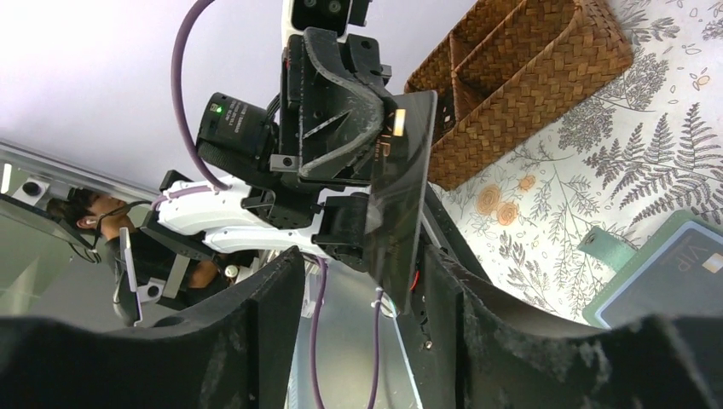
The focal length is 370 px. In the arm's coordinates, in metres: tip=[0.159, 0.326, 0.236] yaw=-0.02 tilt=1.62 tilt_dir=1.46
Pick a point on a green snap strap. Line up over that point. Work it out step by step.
Green snap strap: pixel (601, 244)
Spot straight below the gripper: (677, 368)
Offset right in the picture: about 0.007 m (measured in the arm's xy plane; from this camera angle, the point appears left of the landing spot)
Offset up in the picture: about 0.086 m
Picture right, in the arm's axes = (cos(yaw), sin(yaw)) = (cos(-0.02), sin(-0.02)) = (1.000, -0.020)
Picture up, in the arm's axes = (-sin(yaw), cos(yaw)) = (0.020, 1.000)
Move = offset right * picture right + offset up * picture up = 0.007 * (1.000, -0.020) + 0.086 * (0.020, 1.000) = (0.009, 0.086) m
Goal = tip + move = (0.159, 0.326) + (0.009, 0.086) = (0.168, 0.412) m
Distance to move = sqrt(0.009^2 + 0.086^2) = 0.086 m
Lined up already (within 0.02 m)? 0.086 >= 0.02, so no
